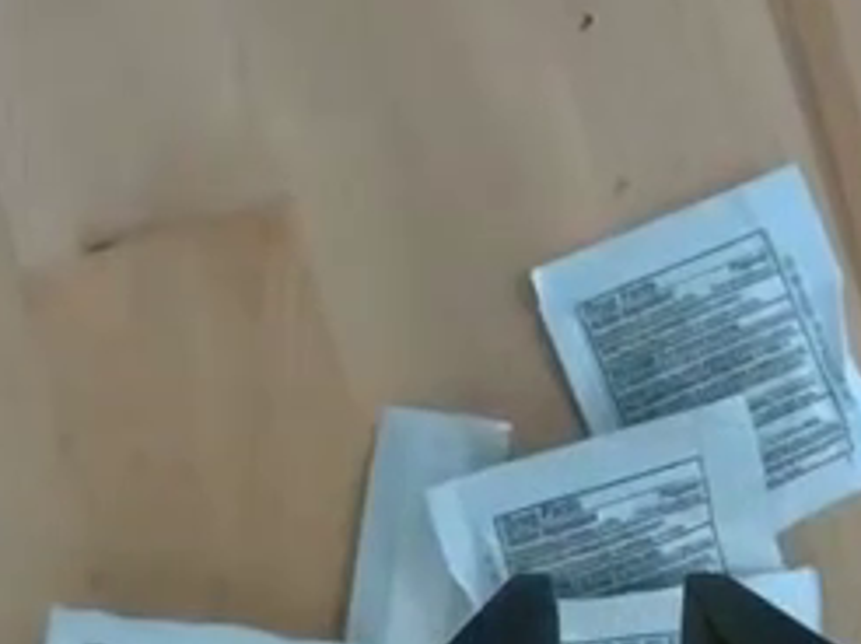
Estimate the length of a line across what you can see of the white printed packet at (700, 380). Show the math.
Real size ~ 4.6 cm
Edges: (590, 426), (846, 321)
Size in the image = sqrt((846 - 590)**2 + (426 - 321)**2) = 277 px
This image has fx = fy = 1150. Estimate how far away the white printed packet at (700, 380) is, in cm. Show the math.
Depth = focal length * real size / size in the image = 1150 * 4.6 / 277 = 19.1 cm
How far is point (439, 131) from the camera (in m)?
0.187
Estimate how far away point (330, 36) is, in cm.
18.5
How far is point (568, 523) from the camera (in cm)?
18.5
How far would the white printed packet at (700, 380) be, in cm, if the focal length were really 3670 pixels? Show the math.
Depth = focal length * real size / size in the image = 3670 * 4.6 / 277 = 60.9 cm
